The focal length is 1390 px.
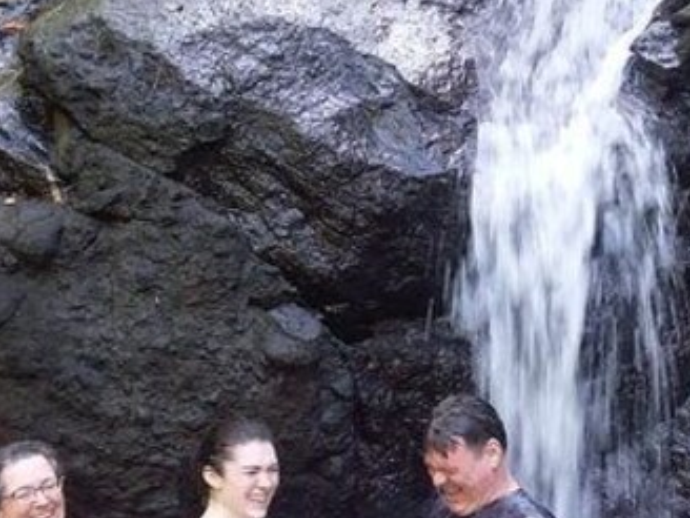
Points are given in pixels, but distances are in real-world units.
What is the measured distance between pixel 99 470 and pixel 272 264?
3.72 feet

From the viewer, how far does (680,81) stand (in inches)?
252

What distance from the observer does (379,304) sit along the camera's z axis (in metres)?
6.01

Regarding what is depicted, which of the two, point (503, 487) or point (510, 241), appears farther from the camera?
point (510, 241)

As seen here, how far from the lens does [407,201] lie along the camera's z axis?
5.83 metres

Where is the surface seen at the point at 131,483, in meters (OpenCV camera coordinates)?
(-0.90, 0.95, 5.82)

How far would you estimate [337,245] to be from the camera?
583 centimetres

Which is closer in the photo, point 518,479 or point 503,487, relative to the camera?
point 503,487

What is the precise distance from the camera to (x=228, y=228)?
19.1ft

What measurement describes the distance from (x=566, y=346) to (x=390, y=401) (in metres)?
0.84

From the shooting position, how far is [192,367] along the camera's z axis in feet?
19.0

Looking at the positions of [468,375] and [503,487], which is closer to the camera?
[503,487]

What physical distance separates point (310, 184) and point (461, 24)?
3.89 ft

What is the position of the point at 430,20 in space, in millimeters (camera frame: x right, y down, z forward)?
(382, -1065, 6315)

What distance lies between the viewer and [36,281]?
5.79 meters

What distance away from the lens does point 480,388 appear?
6182mm

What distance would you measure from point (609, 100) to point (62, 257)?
102 inches

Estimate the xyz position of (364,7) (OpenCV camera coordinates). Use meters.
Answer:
(0.09, -1.10, 6.21)

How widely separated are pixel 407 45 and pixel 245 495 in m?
2.60

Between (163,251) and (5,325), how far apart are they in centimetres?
73

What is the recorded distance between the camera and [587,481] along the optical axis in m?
6.27
